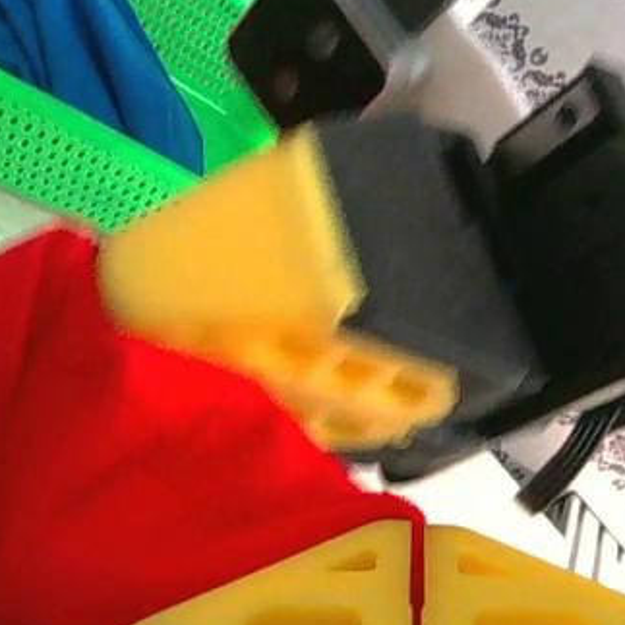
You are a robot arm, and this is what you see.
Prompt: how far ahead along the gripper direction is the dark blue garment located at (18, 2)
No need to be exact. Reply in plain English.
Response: Approx. 0.39 m.

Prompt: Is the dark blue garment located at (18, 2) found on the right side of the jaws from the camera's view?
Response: No.

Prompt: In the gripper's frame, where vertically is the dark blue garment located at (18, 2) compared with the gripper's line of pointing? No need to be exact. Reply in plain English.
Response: Offset is 0.03 m up.

